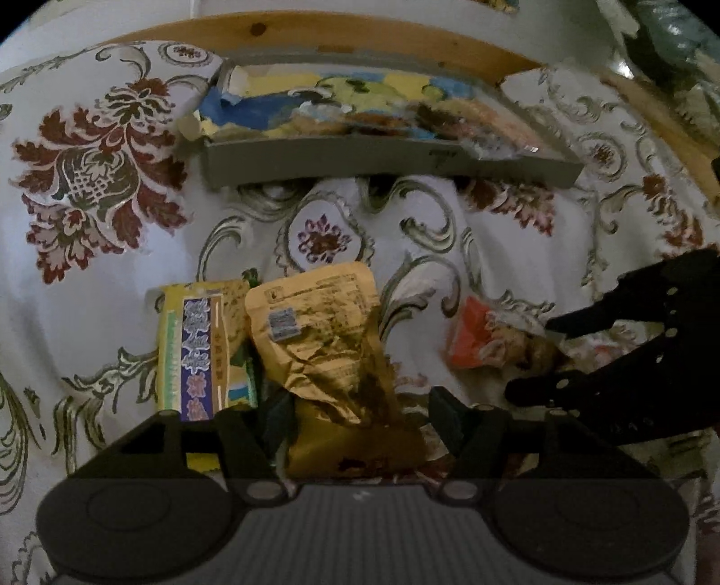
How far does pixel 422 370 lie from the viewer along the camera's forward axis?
0.185 metres

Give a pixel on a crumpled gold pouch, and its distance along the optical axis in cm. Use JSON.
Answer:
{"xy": [324, 341], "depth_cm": 14.2}

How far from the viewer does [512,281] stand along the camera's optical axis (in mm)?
238

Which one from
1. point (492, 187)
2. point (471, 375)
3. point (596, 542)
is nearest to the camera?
point (596, 542)

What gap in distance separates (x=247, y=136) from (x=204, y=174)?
0.190 feet

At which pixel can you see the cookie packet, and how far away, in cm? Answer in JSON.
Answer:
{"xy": [490, 338], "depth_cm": 19.6}

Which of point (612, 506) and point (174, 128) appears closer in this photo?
point (612, 506)

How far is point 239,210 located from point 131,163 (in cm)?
9.4

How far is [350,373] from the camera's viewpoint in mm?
139

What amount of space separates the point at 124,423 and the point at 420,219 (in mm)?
212

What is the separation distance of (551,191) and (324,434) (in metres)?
0.297

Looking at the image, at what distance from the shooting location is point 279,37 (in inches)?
12.27

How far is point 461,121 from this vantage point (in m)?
0.262

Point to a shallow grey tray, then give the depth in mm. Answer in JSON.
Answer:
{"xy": [360, 157], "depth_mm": 218}

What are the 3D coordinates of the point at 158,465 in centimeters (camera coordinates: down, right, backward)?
(3.5, -4.7, -6.0)

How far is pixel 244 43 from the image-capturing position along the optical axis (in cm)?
30.3

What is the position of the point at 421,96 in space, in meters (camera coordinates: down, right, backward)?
(-0.282, 0.076, -0.365)

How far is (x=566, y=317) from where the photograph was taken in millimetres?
199

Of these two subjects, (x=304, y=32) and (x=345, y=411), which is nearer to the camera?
(x=345, y=411)

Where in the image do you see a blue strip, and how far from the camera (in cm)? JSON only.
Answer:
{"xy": [197, 341], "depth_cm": 15.5}

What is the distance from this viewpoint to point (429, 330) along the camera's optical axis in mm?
195
